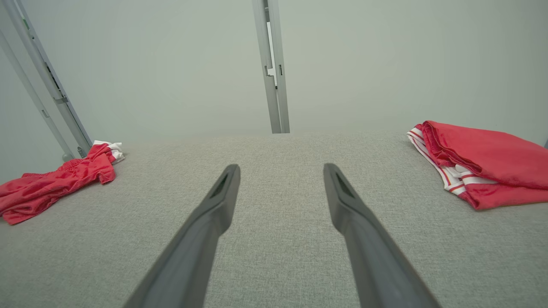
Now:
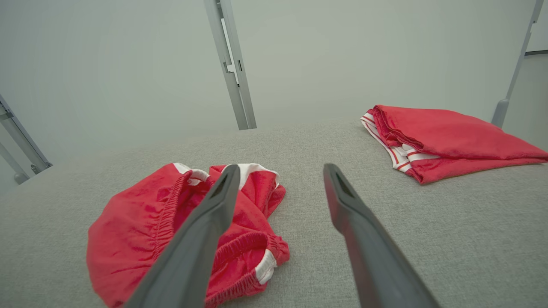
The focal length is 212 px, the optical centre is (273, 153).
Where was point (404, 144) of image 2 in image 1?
[457, 165]
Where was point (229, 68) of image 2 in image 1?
[269, 72]
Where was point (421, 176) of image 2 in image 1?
[477, 201]
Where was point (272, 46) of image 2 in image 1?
[315, 52]
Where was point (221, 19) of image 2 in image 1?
[267, 23]
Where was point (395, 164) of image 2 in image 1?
[447, 185]
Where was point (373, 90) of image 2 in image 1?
[416, 104]
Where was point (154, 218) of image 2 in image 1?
hidden
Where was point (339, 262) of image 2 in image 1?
hidden
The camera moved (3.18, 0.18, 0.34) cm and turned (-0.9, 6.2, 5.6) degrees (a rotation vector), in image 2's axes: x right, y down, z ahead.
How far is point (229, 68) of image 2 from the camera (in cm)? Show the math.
Match in image 1: (269, 72)
Lens distortion: small
Without the rotation = (269, 72) rotated by (0.9, -6.2, -5.6) degrees = (238, 69)
Disparity in x = 238 − 229 = 9 px, too small to triangulate
Estimated depth ≈ 75.3 cm
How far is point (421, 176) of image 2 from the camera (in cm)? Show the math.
Match in image 1: (477, 201)
Lens distortion: too large to triangulate
Estimated depth ≈ 26.4 cm
